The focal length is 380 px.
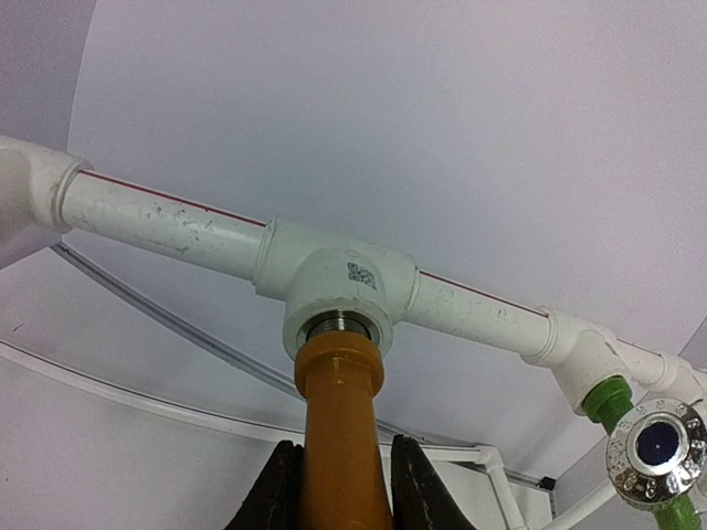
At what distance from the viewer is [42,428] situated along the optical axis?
0.346m

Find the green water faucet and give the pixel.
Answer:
[652,453]

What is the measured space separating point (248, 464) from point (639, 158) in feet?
2.157

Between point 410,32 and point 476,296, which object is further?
point 410,32

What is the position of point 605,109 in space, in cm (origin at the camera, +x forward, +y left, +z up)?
(37.4, -32.7, 19.6)

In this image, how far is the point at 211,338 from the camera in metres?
0.638

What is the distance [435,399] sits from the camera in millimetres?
592

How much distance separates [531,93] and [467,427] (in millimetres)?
535

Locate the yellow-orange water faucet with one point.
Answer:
(343, 419)

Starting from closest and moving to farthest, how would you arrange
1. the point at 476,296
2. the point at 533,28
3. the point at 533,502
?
the point at 476,296 → the point at 533,28 → the point at 533,502

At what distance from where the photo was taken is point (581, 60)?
36.0 centimetres

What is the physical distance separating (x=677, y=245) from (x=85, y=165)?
650 mm

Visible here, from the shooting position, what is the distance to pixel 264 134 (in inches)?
19.47

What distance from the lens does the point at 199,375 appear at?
554 mm

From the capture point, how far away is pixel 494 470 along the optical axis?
0.559 meters

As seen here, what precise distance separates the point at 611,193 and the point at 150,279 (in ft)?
2.468

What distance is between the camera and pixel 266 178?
51.8cm

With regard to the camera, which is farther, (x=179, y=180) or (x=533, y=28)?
(x=179, y=180)

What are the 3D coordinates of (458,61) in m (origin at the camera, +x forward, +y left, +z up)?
(0.403, -0.138, 0.248)
